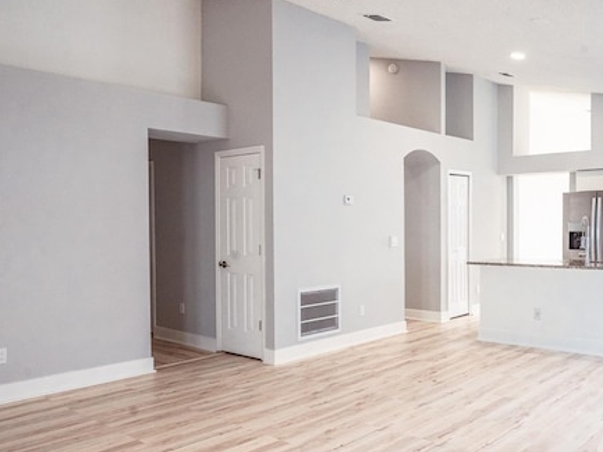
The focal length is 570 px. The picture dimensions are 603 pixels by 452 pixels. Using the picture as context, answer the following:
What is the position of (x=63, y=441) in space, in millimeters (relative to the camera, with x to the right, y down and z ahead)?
(-1489, 1351, 3578)

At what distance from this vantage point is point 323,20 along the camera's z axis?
608cm

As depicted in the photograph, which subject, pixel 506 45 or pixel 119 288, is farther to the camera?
pixel 506 45

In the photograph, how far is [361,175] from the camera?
6.54m

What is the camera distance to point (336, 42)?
20.5ft

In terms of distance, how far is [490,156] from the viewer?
894 cm

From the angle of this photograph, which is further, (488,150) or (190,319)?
(488,150)

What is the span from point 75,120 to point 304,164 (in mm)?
2198

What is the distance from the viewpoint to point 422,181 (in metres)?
7.97

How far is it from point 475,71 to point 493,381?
4.64 m

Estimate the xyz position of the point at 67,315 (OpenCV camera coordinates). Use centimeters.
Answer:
(-193, 74, 473)

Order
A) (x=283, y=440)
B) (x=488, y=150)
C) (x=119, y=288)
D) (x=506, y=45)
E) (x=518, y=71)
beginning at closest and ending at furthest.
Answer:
(x=283, y=440) < (x=119, y=288) < (x=506, y=45) < (x=518, y=71) < (x=488, y=150)

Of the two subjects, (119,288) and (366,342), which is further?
(366,342)

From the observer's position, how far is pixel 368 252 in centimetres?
662

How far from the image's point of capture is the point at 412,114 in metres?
8.03

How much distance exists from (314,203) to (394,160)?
1.59m

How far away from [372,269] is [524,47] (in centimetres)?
289

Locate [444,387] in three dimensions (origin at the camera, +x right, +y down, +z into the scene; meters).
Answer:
(1.19, 1.34, 4.70)

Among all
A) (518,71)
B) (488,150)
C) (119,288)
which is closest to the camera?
(119,288)

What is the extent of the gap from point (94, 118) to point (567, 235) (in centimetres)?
661

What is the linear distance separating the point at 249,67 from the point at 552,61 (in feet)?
11.2

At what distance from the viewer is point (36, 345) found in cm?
454

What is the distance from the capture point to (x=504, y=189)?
9232 mm
